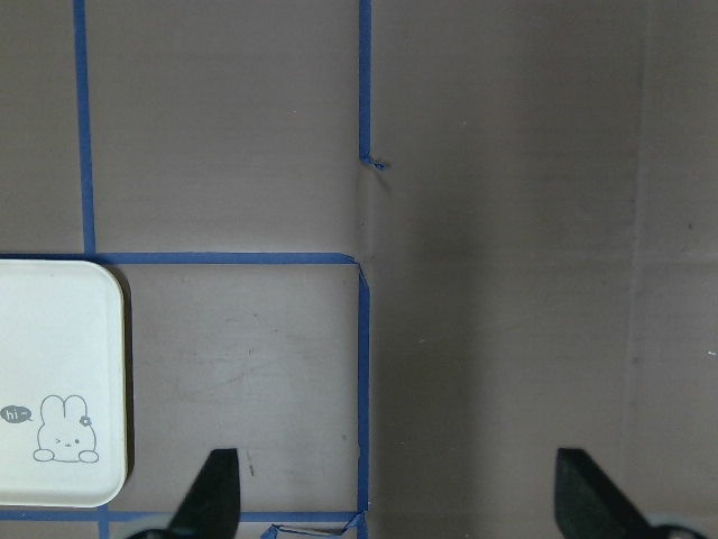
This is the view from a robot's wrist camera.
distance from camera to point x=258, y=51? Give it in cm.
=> 44.1 cm
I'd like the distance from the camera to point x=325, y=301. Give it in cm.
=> 46.3 cm
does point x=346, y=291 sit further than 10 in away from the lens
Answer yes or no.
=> Yes
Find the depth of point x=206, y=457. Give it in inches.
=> 18.8 in
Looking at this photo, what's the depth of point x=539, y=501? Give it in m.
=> 0.484 m
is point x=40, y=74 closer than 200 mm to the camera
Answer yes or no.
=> No
